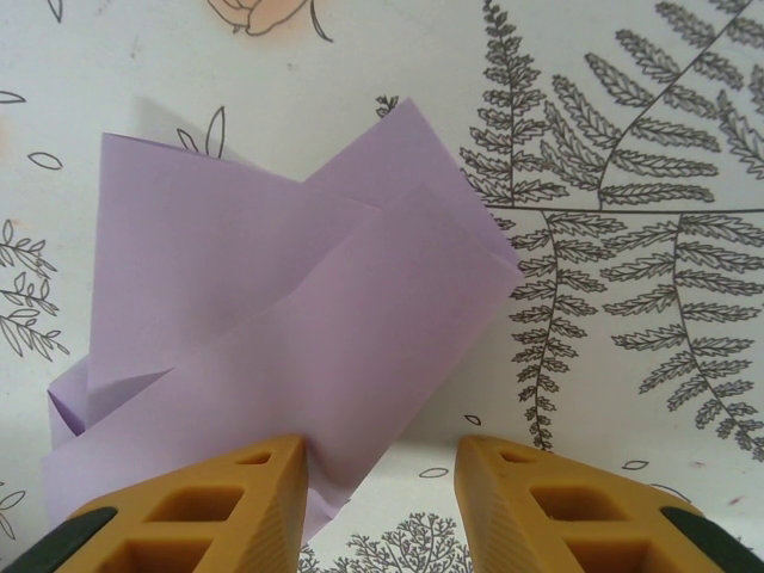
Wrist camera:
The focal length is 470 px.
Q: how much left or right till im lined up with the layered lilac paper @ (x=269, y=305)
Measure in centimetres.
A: It comes to 2.0cm to the left.
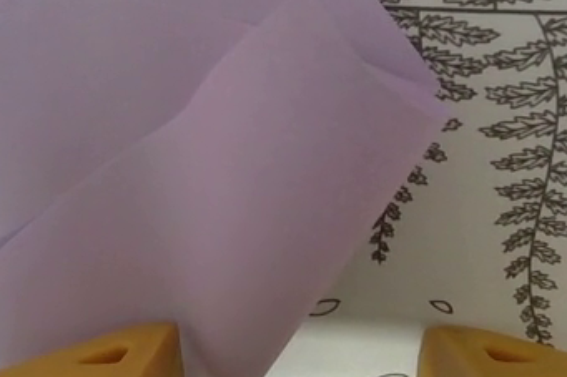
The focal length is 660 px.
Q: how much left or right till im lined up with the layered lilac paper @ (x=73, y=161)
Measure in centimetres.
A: It comes to 2.8cm to the left.
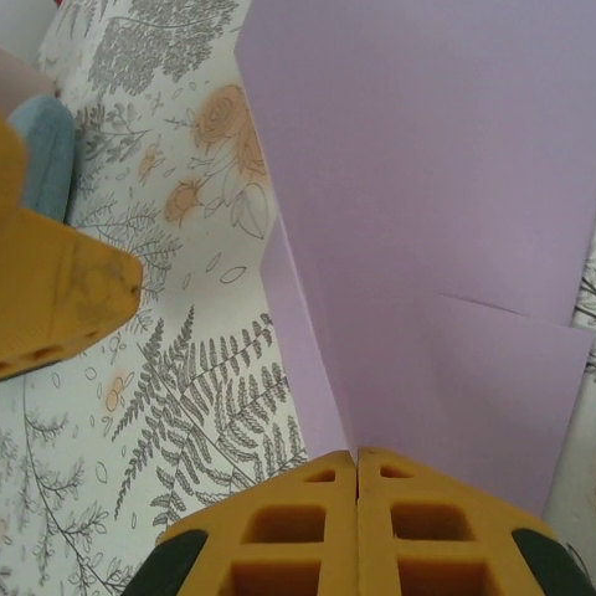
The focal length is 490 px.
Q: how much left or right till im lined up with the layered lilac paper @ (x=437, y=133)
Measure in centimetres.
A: It comes to 2.0cm to the right.
